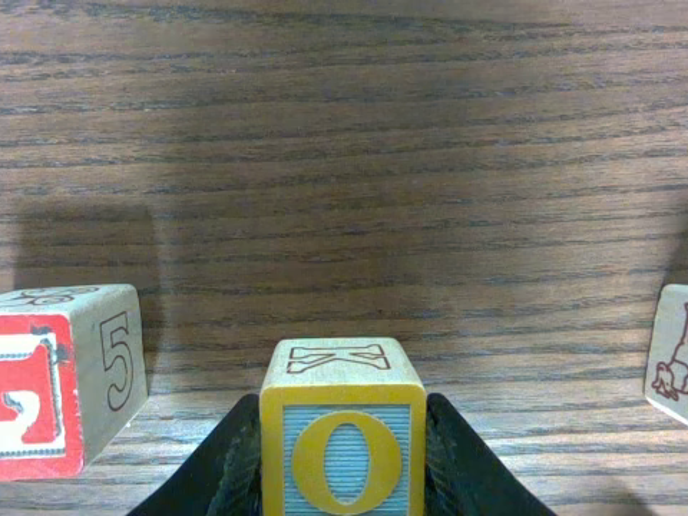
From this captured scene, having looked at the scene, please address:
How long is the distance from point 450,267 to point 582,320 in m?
0.035

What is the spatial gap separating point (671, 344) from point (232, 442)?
99 mm

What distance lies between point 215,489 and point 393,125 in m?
0.081

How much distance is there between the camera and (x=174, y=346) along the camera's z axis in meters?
0.109

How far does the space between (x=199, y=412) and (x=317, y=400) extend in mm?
45

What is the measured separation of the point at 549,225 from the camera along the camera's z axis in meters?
0.110

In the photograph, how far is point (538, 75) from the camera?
0.350ft

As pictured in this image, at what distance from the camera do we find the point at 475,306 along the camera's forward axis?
0.363 ft

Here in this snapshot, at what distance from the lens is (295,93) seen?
0.105m

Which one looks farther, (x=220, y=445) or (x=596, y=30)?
(x=596, y=30)

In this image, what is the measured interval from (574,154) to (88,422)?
0.116 meters

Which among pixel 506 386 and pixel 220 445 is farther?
pixel 506 386

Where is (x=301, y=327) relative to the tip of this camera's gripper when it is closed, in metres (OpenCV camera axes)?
(-0.007, -0.017, 0.015)

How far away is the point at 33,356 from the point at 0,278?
4.1 centimetres

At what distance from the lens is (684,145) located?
0.110 metres

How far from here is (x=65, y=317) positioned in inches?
3.08

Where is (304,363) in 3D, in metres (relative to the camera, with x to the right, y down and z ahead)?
(-0.008, 0.021, 0.092)

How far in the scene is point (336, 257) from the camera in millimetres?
109

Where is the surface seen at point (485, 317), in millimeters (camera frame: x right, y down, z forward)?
(33, 14, 111)

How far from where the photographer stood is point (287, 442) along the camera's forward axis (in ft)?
0.263

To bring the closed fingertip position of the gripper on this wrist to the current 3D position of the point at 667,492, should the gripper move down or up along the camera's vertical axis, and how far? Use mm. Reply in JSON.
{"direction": "down", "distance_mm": 25}

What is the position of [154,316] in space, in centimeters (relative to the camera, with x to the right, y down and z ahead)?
(-4.4, 1.4, 10.8)

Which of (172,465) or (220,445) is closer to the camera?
(220,445)

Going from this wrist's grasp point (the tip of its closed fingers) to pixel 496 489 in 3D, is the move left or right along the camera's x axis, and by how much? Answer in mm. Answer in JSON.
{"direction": "right", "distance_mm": 22}

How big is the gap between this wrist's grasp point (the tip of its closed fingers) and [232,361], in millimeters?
29
